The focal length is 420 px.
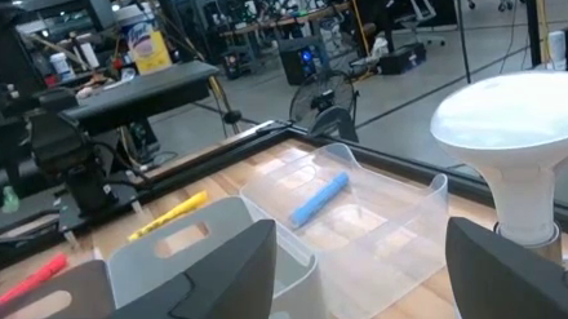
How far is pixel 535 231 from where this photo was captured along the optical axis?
0.794 feet

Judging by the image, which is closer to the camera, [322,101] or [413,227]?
[413,227]

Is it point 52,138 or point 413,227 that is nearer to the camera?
point 413,227

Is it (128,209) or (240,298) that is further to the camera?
(128,209)

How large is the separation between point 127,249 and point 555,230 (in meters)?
0.364

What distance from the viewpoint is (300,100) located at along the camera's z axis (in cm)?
339.1

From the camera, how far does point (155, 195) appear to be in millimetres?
780

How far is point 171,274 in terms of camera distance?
0.445m

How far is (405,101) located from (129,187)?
2657 mm

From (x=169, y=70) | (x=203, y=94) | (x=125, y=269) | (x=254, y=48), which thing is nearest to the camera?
(x=125, y=269)

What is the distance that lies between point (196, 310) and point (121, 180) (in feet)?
2.609

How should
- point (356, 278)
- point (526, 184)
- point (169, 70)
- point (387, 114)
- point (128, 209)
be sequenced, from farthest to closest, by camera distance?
point (387, 114), point (169, 70), point (128, 209), point (356, 278), point (526, 184)

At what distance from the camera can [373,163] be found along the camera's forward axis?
607 millimetres

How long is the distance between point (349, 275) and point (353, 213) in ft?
0.649

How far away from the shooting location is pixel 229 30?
450.2 cm

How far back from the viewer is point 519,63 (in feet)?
9.767

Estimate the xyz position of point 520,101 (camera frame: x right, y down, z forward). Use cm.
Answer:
(13.1, -3.2, 21.9)

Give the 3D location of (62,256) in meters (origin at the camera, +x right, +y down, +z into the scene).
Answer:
(-0.312, 0.138, 0.626)

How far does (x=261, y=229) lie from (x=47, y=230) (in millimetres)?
768

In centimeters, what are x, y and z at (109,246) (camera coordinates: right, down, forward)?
(-25.6, 12.8, 64.5)

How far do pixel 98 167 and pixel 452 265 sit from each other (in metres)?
0.716

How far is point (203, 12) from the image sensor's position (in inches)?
173.15

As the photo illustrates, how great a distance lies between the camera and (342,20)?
411.3 cm
